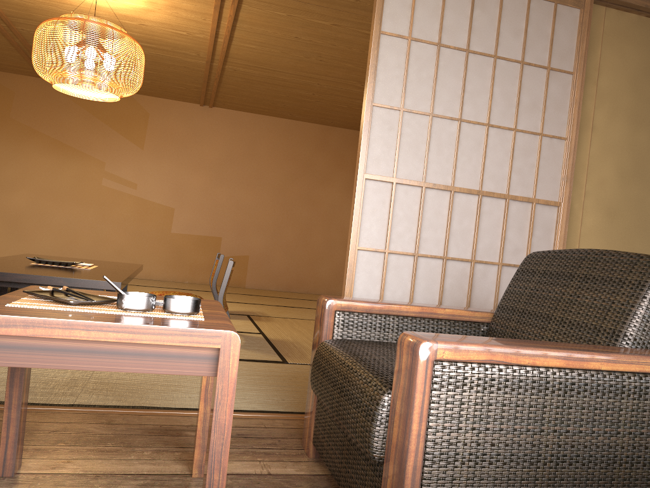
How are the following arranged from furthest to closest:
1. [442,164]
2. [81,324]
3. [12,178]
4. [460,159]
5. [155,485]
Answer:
[12,178] → [460,159] → [442,164] → [155,485] → [81,324]

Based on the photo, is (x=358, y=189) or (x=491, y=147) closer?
(x=358, y=189)

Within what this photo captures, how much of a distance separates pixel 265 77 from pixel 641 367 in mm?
5635

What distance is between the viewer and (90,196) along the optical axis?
7552 millimetres

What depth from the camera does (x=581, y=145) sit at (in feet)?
8.52

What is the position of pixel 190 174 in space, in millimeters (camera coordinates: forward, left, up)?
(7865, 1876, 1129)

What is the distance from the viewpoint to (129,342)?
3.59ft

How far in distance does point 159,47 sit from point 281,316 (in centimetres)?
294

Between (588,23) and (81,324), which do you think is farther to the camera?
(588,23)

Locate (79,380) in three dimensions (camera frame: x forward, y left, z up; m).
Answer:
(2.44, 1.07, -0.55)

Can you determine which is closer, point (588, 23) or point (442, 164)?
point (588, 23)

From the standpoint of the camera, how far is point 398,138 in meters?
2.33

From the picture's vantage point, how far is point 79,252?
7.54 meters

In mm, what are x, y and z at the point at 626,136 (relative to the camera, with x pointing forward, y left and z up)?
(2655, -1424, 558)

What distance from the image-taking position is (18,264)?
151 inches

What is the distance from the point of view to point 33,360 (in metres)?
1.08

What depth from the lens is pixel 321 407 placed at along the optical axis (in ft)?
5.81

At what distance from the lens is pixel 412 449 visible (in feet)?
3.65

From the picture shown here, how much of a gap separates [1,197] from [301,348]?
5.51m

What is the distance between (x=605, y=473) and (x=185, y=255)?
282 inches

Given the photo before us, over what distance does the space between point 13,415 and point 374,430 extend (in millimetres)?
956

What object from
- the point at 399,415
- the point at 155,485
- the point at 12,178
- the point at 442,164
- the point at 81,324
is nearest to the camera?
the point at 81,324

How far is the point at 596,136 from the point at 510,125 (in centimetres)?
132
